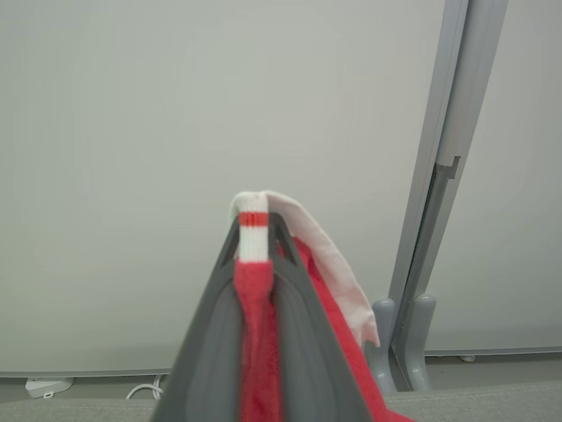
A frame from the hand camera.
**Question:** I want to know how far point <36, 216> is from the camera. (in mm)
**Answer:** 424 millimeters

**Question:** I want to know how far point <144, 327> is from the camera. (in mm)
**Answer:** 542 millimeters

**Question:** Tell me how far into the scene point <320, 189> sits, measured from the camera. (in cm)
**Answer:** 42 centimeters

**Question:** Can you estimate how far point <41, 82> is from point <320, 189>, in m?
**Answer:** 0.39 meters

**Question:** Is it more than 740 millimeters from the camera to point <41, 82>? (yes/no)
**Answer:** no

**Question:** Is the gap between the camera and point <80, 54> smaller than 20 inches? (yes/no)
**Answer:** yes

